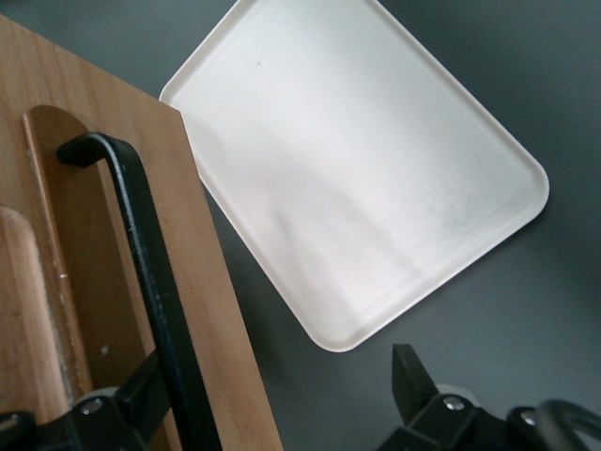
Q1. What's the z-distance of pixel (439, 289) from the camera, in cm?
A1. roughly 34.4cm

Q2. Work out how far pixel (196, 103) is from the camera's viewpoint. (Unit: cm)
A2. roughly 43.7cm

Q3. Report the depth value at pixel (522, 34). (Unit: cm)
A3. roughly 32.0cm

Q4. Based on this photo, what's the distance between pixel (522, 34) and pixel (544, 427), in cm?
A4. roughly 35.0cm

Q5. Depth estimate for pixel (544, 427), please. (Unit: cm)
A5. roughly 8.4cm

Q6. Guess how far pixel (438, 21) is from the lens. (Unit: cm)
A6. roughly 34.4cm

Q7. How far is pixel (435, 33) from me, looking through this camera, in cm?
A7. roughly 34.5cm

Q8. Tell me the distance between the camera and pixel (31, 192). (Unit: cm)
A8. roughly 13.4cm

